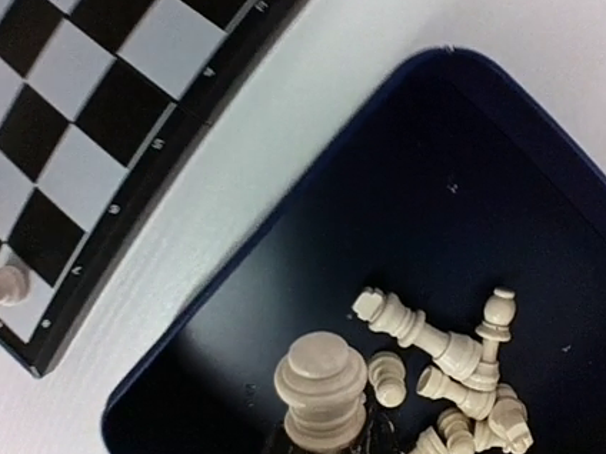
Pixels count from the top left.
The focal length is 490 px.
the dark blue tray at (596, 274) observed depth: 188 millimetres
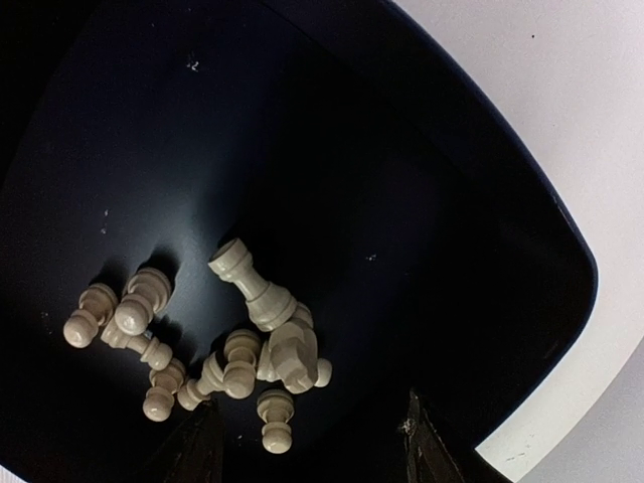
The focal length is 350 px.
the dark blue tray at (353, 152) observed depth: 114 millimetres
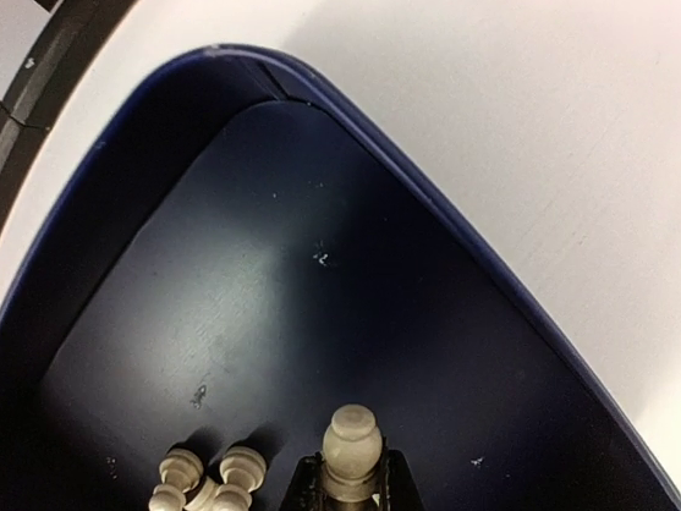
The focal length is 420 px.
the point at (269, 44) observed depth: 109 millimetres
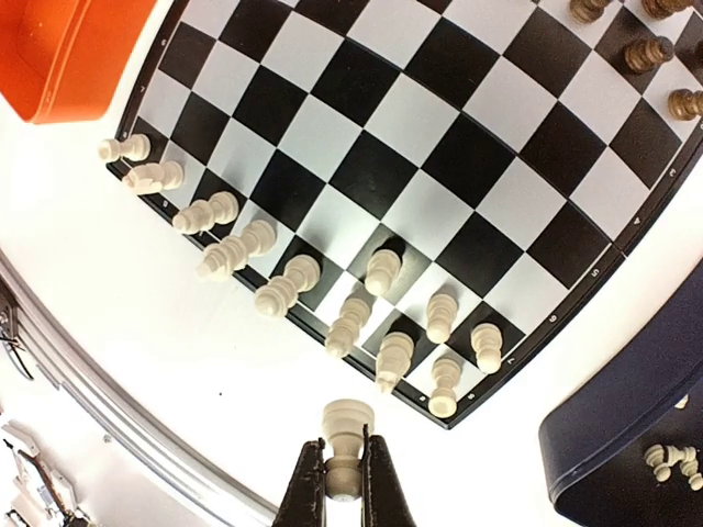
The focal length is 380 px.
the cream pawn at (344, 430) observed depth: 97 millimetres
